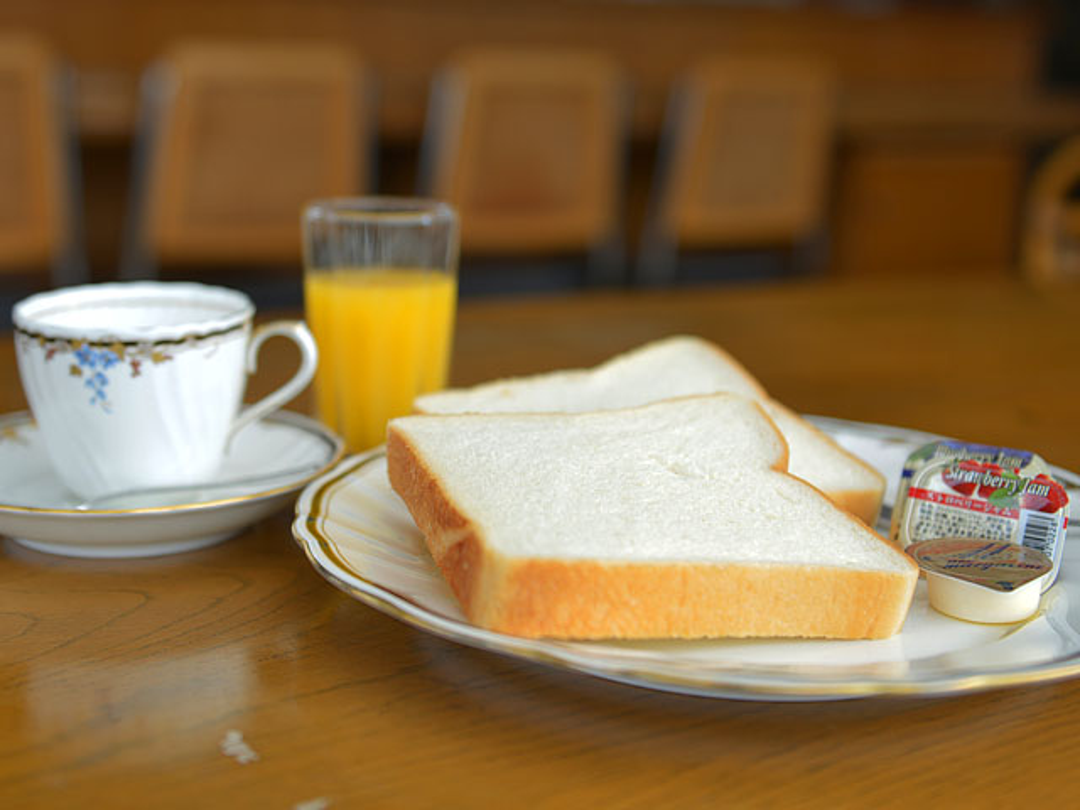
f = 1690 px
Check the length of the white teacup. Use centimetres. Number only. 8.7
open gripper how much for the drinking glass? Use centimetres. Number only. 5.5
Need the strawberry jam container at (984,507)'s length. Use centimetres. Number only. 4.7
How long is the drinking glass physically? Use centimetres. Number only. 9.3
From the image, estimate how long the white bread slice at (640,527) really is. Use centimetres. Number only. 13.8
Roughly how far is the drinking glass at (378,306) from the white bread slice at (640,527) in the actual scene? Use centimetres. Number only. 21.4
